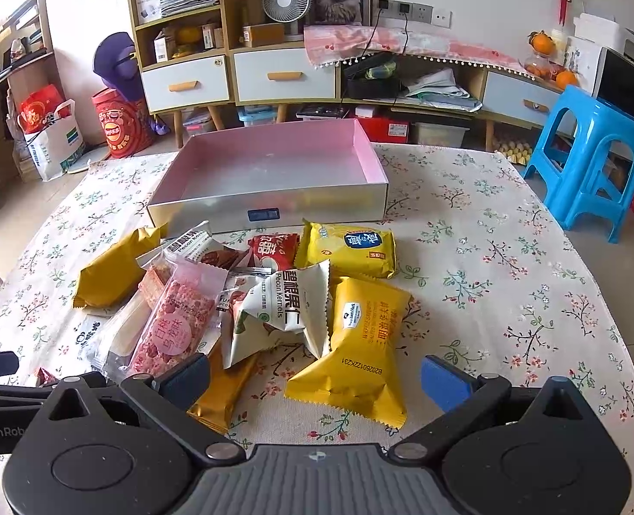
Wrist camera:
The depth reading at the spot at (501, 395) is 7 cm.
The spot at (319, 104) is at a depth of 113 cm.
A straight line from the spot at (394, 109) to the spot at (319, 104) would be 28 cm long.
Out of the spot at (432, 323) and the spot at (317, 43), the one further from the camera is the spot at (317, 43).
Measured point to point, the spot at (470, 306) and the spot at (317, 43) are 104 cm apart.
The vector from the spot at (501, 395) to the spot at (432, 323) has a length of 18 cm.
